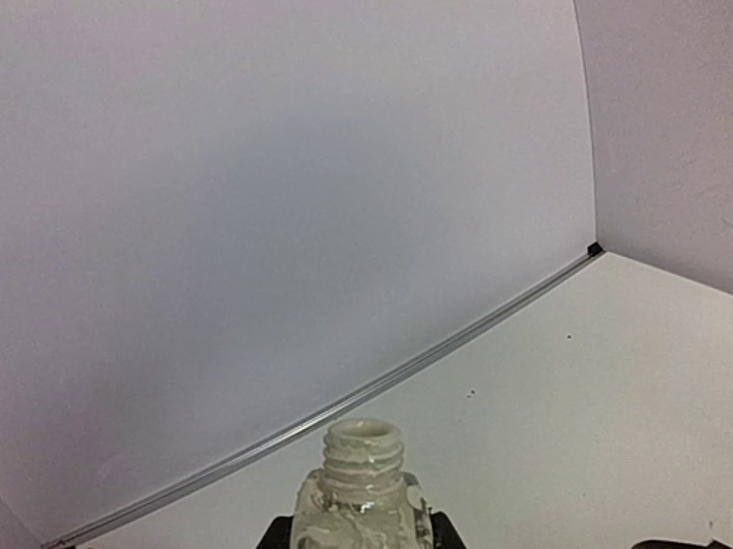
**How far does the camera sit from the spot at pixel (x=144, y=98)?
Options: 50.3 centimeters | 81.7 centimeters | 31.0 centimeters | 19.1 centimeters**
50.3 centimeters

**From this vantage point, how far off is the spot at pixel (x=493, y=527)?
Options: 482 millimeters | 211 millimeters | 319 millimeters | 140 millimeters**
482 millimeters

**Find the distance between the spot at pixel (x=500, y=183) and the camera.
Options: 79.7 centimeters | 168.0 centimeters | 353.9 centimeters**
79.7 centimeters

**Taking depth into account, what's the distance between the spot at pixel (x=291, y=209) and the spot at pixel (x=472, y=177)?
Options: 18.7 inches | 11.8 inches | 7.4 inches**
11.8 inches

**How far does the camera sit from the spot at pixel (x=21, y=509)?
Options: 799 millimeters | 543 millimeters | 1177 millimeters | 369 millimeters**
543 millimeters

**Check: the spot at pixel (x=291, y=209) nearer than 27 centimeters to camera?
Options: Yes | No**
No

